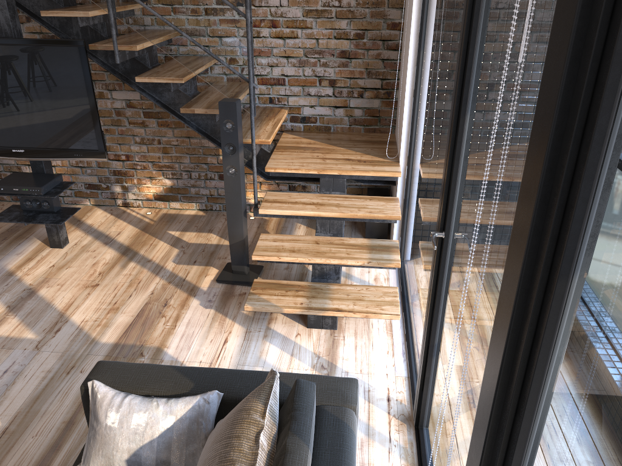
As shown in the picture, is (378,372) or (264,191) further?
(264,191)

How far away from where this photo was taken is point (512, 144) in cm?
124

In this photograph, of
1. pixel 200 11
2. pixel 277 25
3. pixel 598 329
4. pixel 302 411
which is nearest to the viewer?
pixel 598 329

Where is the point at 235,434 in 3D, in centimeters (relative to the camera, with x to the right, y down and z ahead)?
(-22, 56, 157)

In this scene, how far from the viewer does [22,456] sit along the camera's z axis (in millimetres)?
2346

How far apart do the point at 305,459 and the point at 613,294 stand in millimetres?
1050

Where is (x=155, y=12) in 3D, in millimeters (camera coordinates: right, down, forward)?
(-880, -1299, 3054)

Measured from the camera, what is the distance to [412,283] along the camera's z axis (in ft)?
10.1

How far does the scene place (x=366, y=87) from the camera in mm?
4091

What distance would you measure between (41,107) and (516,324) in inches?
132

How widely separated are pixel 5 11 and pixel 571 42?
3572 millimetres

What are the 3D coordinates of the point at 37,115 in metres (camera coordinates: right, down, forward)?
(-1.75, -0.81, 3.45)

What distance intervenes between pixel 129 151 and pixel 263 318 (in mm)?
2137

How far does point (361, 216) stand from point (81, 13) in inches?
81.0

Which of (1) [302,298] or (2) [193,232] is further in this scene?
(2) [193,232]

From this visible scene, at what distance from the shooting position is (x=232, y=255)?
3617 millimetres

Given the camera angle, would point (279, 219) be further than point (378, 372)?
Yes

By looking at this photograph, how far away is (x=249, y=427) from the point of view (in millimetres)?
1580

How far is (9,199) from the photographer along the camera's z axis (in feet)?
15.9

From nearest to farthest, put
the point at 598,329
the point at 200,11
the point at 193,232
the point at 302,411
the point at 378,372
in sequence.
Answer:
the point at 598,329
the point at 302,411
the point at 378,372
the point at 200,11
the point at 193,232

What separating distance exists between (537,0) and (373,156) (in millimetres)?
2610

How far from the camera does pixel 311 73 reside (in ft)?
13.4

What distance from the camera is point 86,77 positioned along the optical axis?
3.29 meters
